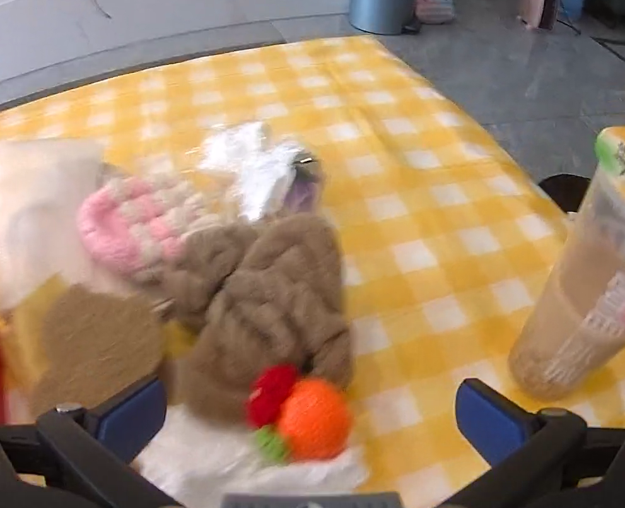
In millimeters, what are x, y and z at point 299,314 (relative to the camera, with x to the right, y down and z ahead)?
(-7, 32, 248)

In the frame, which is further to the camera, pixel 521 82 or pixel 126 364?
pixel 521 82

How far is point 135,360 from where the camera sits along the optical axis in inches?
9.54

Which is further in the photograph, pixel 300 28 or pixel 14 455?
pixel 300 28

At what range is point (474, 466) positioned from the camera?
24.7 centimetres

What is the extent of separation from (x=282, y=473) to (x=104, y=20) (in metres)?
1.612

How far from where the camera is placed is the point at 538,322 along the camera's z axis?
247mm

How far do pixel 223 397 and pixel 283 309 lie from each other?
2.27 inches

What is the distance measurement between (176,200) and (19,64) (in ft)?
4.957

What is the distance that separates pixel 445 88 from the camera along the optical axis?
4.259 feet

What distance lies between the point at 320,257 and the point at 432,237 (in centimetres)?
13.1

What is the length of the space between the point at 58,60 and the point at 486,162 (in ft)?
5.070

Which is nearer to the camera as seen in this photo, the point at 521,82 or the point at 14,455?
the point at 14,455

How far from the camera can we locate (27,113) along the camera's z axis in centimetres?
48.1

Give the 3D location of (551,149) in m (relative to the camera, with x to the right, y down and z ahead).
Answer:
(0.649, -0.289, 1.143)

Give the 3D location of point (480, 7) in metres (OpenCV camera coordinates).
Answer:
(0.755, -1.113, 1.820)

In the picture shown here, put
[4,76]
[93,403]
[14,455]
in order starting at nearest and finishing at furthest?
[14,455], [93,403], [4,76]

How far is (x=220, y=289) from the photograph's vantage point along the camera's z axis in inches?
10.81

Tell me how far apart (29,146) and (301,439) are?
0.284 metres

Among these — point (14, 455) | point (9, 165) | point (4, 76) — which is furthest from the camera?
point (4, 76)

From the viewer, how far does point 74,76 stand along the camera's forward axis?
132.8 centimetres

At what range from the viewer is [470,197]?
15.46 inches

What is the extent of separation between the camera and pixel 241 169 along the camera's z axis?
34.7 centimetres
